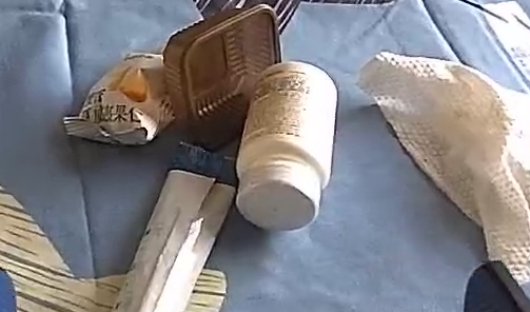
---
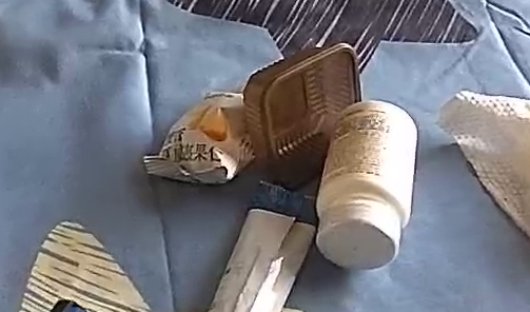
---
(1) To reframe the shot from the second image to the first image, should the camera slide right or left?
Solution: right
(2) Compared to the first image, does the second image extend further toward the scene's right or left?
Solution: left
